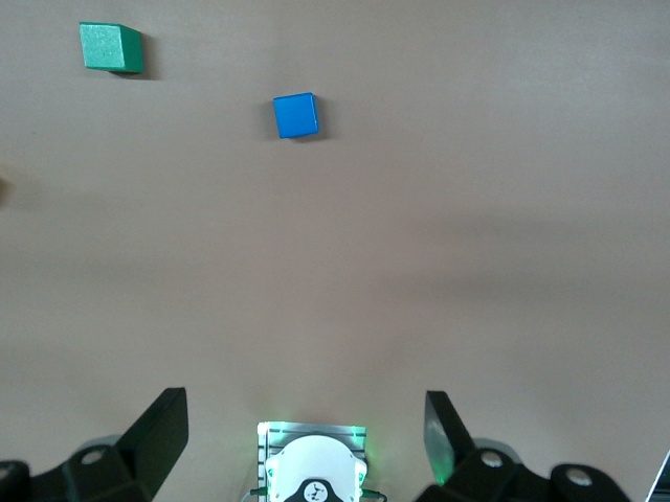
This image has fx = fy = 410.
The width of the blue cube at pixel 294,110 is 5.0cm.
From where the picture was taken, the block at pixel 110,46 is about 47.7cm away.
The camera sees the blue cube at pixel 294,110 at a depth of 50.9cm.
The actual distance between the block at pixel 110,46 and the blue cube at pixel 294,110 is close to 22.8cm.
